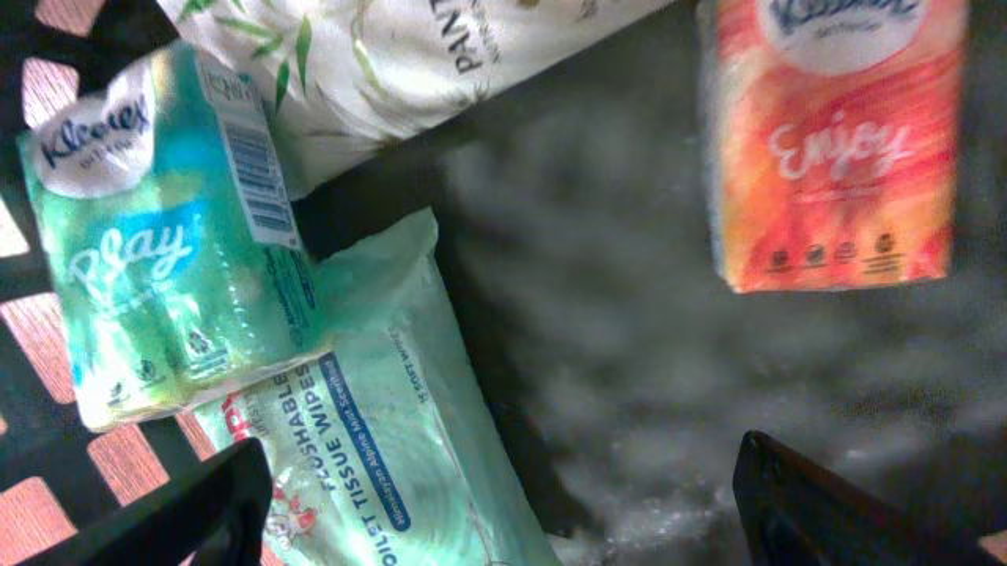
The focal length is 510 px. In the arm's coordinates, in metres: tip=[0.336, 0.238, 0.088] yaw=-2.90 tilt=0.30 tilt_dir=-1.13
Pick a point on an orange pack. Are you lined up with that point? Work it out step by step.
Orange pack: at (834, 80)
Spot straight below the gripper: (514, 359)
Gap right in the picture: about 0.071 m
Gap up in the picture: about 0.076 m
Picture right, in the arm's axes = (cos(yaw), sin(yaw)) = (cos(-2.90), sin(-2.90)) = (-0.971, -0.239)
Picture up, in the arm's axes = (-sin(yaw), cos(yaw)) = (0.239, -0.971)
Move = gap right * picture right + gap up * picture up = 0.071 * (-0.971, -0.239) + 0.076 * (0.239, -0.971) = (-0.051, -0.091) m
Target = tip + move = (0.336, 0.238) + (-0.051, -0.091) = (0.285, 0.147) m
Distance to move = sqrt((-0.051)^2 + (-0.091)^2) = 0.104 m
Lined up (within 0.02 m)? 0.104 >= 0.02, so no
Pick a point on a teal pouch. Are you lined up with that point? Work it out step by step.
Teal pouch: at (183, 283)
Spot straight below the gripper: (514, 359)
Gap right in the picture: about -0.068 m
Gap up in the picture: about 0.030 m
Picture right, in the arm's axes = (cos(yaw), sin(yaw)) = (cos(-2.90), sin(-2.90)) = (-0.971, -0.239)
Picture up, in the arm's axes = (-sin(yaw), cos(yaw)) = (0.239, -0.971)
Move = gap right * picture right + gap up * picture up = -0.068 * (-0.971, -0.239) + 0.030 * (0.239, -0.971) = (0.073, -0.013) m
Target = tip + move = (0.336, 0.238) + (0.073, -0.013) = (0.409, 0.225) m
Distance to move = sqrt(0.073^2 + (-0.013)^2) = 0.074 m
Lined up (within 0.02 m)? 0.074 >= 0.02, so no
